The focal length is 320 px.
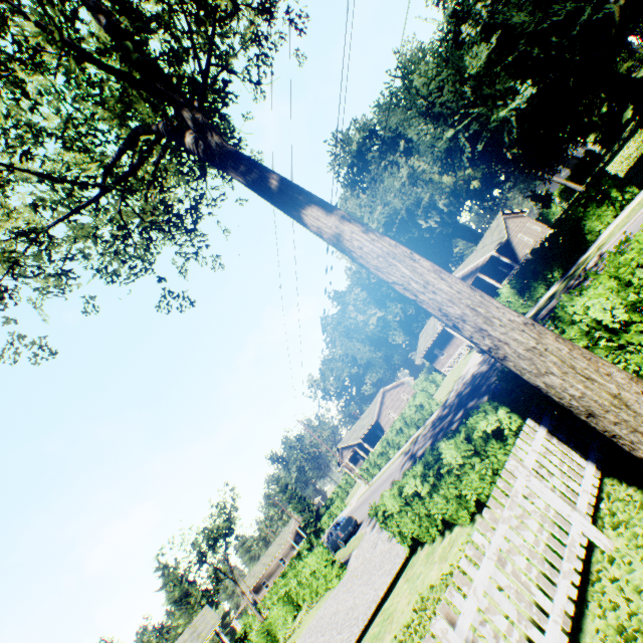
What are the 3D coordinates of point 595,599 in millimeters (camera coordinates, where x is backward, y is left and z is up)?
(-3875, -3300, -3348)

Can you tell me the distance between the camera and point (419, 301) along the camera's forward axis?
428 centimetres

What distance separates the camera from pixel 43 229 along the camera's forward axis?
9695 millimetres

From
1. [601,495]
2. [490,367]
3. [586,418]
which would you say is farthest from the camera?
[490,367]

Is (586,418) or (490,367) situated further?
(490,367)

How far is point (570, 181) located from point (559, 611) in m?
77.8

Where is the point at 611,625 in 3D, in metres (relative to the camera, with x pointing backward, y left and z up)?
(-3.53, -3.18, -3.34)

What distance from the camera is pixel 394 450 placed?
123 ft

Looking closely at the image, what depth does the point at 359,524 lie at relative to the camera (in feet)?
86.6

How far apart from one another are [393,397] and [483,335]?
178 ft

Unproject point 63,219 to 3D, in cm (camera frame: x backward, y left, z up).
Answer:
(-968, 776, 307)

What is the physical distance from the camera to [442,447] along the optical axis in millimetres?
8062

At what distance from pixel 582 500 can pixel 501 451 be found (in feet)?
6.91

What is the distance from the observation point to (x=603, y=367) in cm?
347

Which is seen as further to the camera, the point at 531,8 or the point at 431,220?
the point at 431,220

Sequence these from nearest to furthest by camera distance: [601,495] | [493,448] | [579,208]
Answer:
[601,495], [493,448], [579,208]

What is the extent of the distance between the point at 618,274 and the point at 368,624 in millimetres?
11714

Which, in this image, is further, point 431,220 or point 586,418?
point 431,220

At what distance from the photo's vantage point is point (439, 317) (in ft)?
13.7

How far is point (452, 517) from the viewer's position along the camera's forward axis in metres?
9.12

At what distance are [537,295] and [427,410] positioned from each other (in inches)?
587

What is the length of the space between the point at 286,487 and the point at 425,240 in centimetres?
5064

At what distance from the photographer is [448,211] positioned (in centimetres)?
4841
